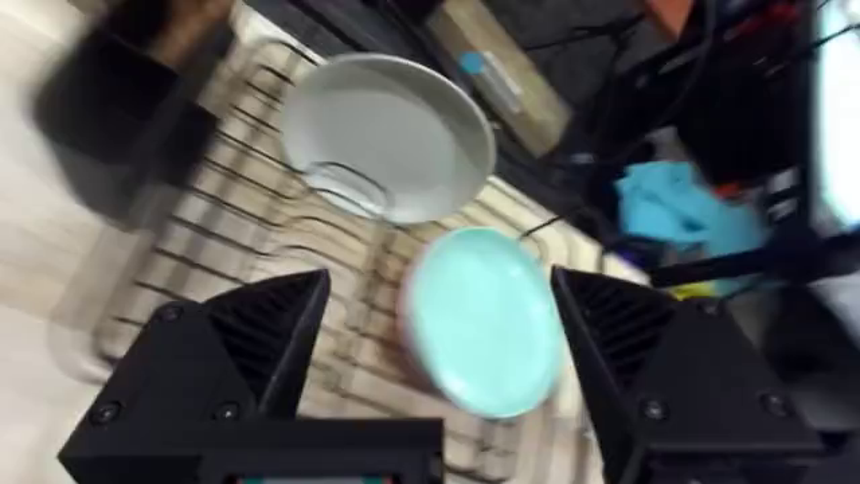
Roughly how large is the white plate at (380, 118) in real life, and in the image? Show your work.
Actual size ≈ 17.4 cm
Edges: (300, 81), (473, 196)
Apparent size = √((473 - 300)² + (196 - 81)²) = 208 px
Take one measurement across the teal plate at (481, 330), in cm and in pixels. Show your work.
Actual size ≈ 17.4 cm
Edges: (441, 238), (527, 410)
Apparent size = √((527 - 441)² + (410 - 238)²) = 192 px
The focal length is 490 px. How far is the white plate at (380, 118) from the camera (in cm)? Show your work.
Depth = focal length × actual size / apparent size = 490 × 17.4 / 208 = 41.0 cm
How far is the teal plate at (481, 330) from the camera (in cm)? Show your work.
Depth = focal length × actual size / apparent size = 490 × 17.4 / 192 = 44.4 cm
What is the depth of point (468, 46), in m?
1.957
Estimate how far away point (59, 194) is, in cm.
34.8
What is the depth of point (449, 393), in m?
0.402
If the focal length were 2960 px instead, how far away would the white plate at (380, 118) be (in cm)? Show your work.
Depth = focal length × actual size / apparent size = 2960 × 17.4 / 208 = 247.6 cm
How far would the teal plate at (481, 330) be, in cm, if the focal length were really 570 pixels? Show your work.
Depth = focal length × actual size / apparent size = 570 × 17.4 / 192 = 51.7 cm
